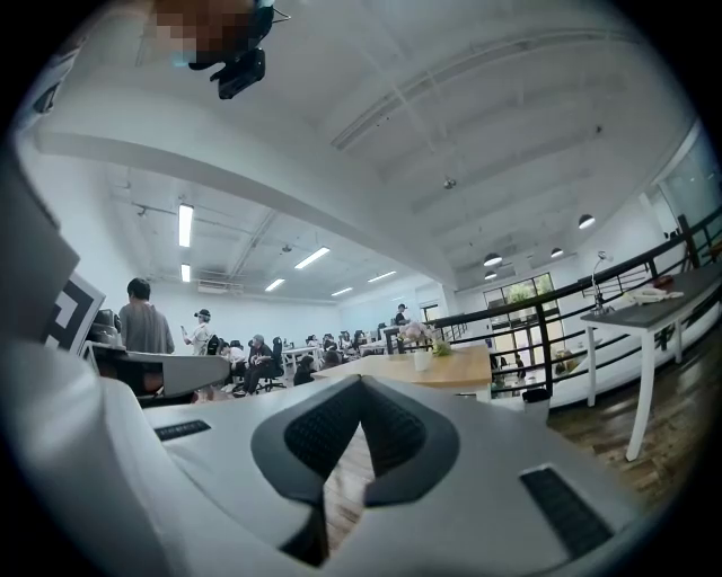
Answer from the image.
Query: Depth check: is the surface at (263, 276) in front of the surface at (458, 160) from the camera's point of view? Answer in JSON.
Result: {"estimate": false}
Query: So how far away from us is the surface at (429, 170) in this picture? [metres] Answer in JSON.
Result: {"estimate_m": 2.61}
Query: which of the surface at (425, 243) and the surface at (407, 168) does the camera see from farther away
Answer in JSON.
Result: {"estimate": "surface at (425, 243)"}
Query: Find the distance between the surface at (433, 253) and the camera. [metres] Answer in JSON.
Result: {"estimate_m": 4.46}
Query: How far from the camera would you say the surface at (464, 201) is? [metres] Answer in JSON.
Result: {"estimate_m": 3.44}
